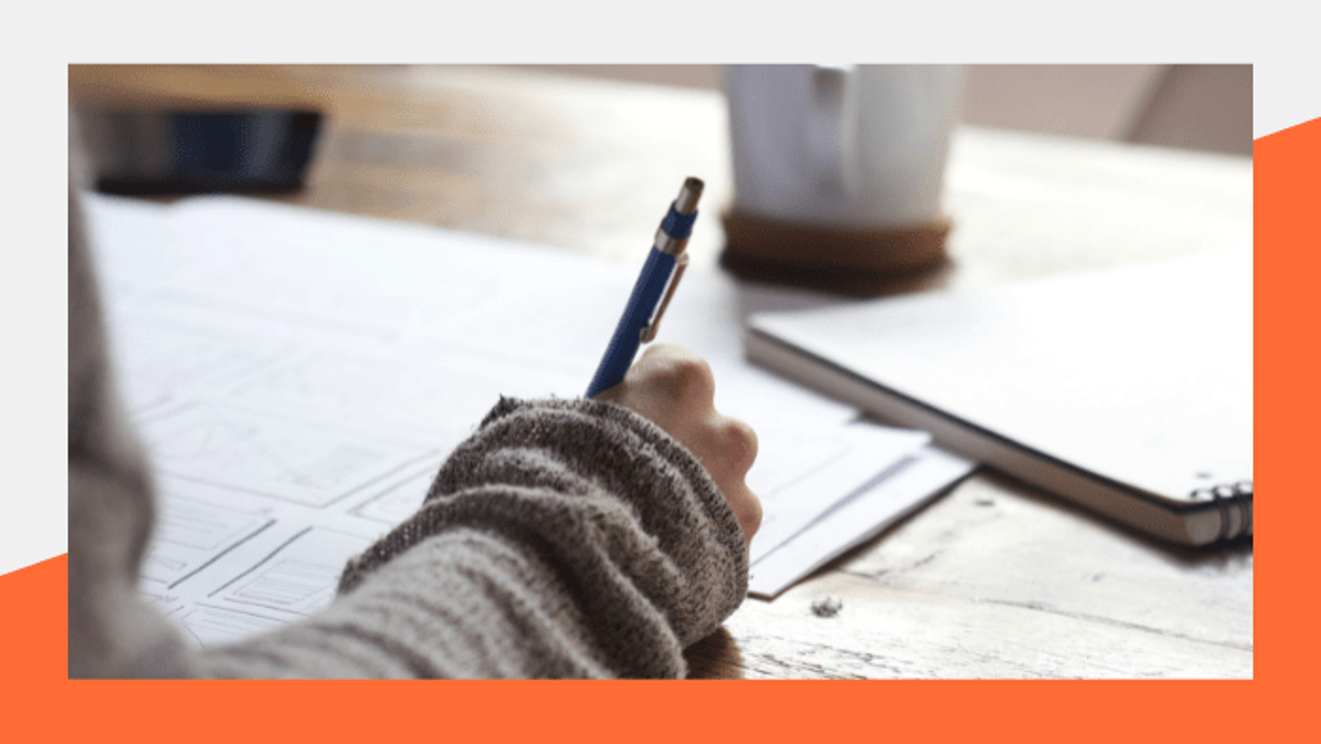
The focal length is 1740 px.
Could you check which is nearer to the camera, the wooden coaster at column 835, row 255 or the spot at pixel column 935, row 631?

the spot at pixel column 935, row 631

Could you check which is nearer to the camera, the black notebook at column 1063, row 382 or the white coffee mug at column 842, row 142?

the black notebook

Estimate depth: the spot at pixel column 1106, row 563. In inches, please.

18.5 in

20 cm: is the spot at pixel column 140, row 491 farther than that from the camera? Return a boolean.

true

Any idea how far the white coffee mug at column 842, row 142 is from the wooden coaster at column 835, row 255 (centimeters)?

4.9 cm

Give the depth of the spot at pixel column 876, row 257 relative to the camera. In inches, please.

27.6 in

